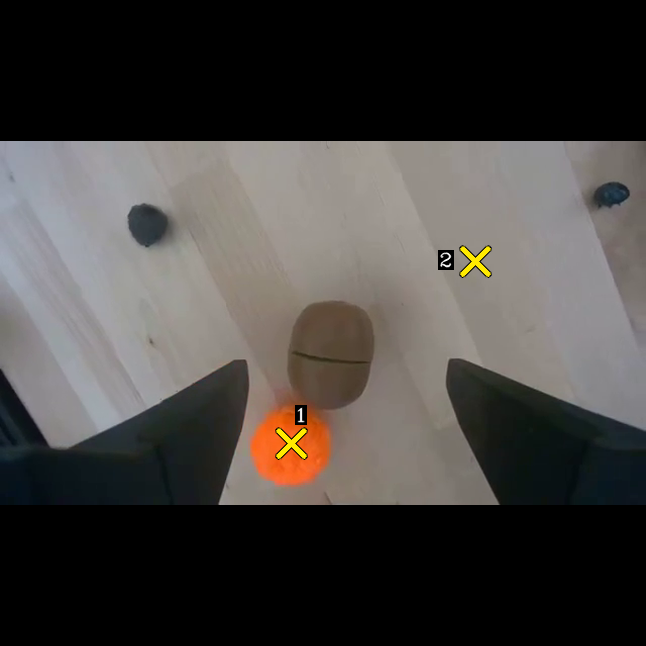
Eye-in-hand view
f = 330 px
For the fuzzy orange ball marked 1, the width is 2.0 inches.
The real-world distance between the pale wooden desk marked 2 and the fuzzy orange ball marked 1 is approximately 6.4 inches.
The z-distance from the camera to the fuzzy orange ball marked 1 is 7.9 inches.
